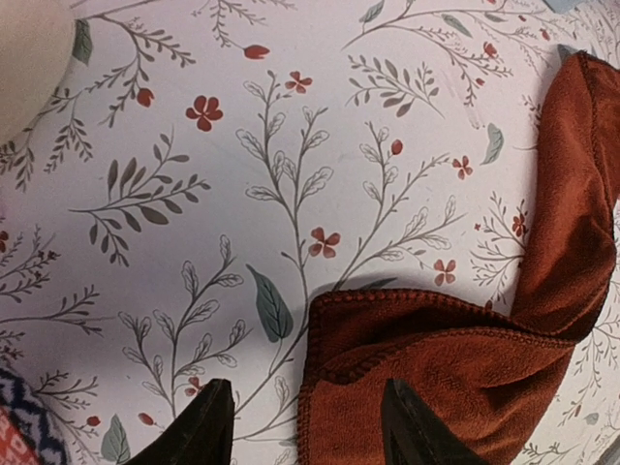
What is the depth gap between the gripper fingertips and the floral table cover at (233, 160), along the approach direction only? 7.5 cm.
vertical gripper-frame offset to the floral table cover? 5.4 cm up.
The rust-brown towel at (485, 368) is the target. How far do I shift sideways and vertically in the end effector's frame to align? 9.0 cm to the right and 3.7 cm down.
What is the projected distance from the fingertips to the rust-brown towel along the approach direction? 3.3 cm.
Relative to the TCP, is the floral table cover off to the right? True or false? False.
